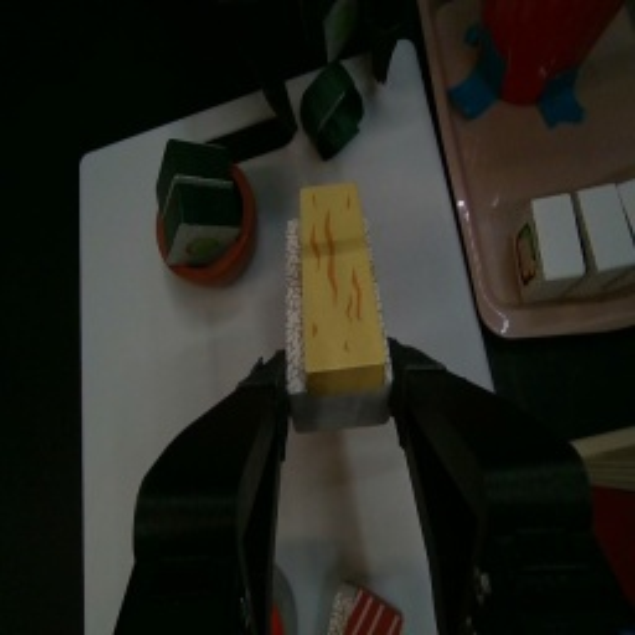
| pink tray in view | YES |
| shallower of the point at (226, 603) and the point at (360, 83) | point at (226, 603) |
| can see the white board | YES |
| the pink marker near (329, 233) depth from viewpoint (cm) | pink marker not found |
